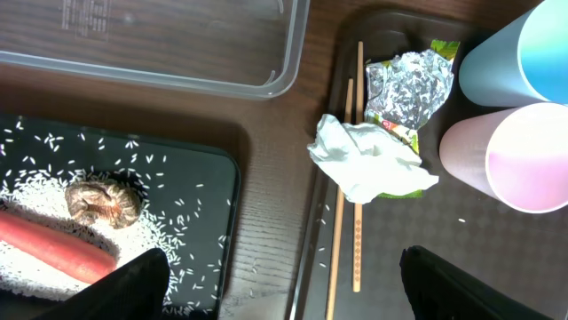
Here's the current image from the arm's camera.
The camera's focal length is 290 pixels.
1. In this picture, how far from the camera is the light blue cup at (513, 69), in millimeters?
about 197 mm
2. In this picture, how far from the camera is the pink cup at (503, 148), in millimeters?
about 239 mm
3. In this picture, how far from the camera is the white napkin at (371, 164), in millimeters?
about 245 mm
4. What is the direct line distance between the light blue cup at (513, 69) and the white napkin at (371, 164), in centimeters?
about 11.8 cm
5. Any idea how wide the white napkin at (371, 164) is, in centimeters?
about 6.3 cm
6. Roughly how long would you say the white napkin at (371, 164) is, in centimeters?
about 9.8 cm
